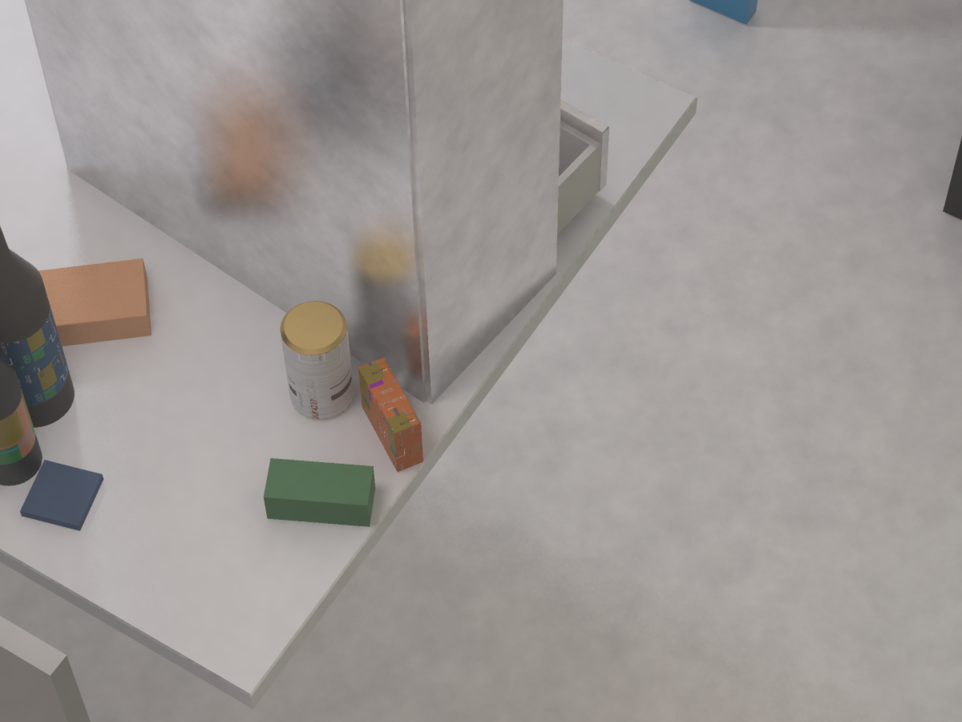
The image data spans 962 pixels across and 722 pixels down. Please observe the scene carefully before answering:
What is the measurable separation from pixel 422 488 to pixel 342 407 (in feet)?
2.842

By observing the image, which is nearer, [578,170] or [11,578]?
[578,170]

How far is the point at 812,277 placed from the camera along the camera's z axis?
130.84 inches

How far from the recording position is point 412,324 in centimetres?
217.7

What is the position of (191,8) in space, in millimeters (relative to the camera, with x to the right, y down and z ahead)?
(-266, -323, 2033)

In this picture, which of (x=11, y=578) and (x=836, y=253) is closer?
(x=11, y=578)

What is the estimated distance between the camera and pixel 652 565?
3.046 meters

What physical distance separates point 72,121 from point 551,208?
0.528 m

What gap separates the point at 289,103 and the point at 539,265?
397 mm

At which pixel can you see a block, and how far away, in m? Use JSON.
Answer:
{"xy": [319, 492], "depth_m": 2.173}

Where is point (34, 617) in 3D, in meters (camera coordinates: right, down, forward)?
(-0.607, 0.348, 3.011)

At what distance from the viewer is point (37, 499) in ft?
7.247

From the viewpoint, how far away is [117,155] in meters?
2.354

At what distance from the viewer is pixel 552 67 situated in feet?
6.860

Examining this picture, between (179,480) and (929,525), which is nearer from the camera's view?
(179,480)

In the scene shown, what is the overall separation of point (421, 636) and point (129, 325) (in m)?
0.839

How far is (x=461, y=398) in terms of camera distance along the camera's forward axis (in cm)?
228.4

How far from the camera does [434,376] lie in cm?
224.8
